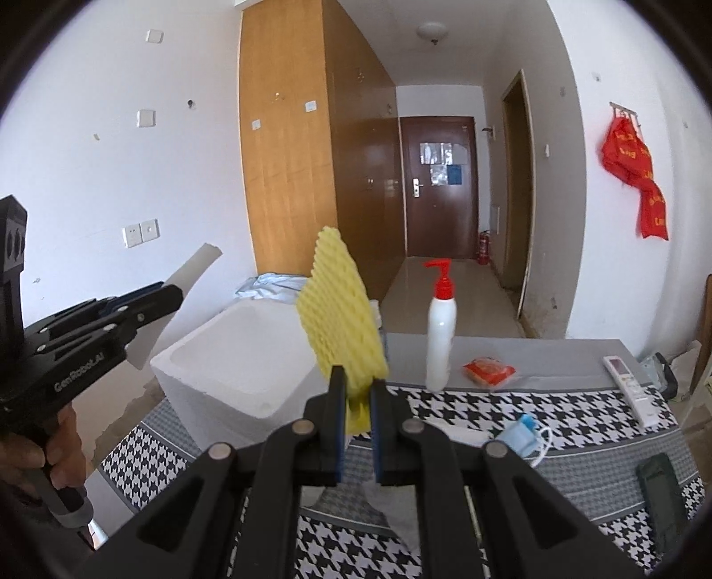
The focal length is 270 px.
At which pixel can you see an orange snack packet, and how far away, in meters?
(489,370), 0.389 meters

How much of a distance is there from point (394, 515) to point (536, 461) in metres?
0.193

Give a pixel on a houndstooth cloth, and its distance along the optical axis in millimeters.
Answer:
(512, 409), 332 millimeters

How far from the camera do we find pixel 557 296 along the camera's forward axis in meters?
1.262

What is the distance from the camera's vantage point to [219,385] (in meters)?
0.198

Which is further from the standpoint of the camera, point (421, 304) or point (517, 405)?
point (421, 304)

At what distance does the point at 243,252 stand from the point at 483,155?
3.255 m

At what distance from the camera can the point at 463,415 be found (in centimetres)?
34.2

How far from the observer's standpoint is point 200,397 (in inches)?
7.72

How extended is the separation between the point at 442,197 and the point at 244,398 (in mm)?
3777

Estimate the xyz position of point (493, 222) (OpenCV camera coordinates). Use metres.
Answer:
(1.746, -1.037, 3.067)

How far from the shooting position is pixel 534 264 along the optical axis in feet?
5.542

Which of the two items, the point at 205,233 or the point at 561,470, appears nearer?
the point at 561,470

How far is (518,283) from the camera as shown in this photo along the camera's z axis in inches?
98.46

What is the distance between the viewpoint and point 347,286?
0.130 meters

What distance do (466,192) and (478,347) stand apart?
135.53 inches

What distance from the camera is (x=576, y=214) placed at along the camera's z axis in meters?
0.982

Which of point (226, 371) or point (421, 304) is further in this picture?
point (421, 304)

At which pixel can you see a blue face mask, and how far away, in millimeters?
[527,434], 207 millimeters

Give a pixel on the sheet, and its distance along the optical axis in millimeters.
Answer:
(191,271), 168 millimeters

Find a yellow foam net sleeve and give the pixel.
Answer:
[340, 320]

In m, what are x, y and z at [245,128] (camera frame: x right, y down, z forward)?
(-0.662, -1.041, 1.290)

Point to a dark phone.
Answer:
(662, 495)
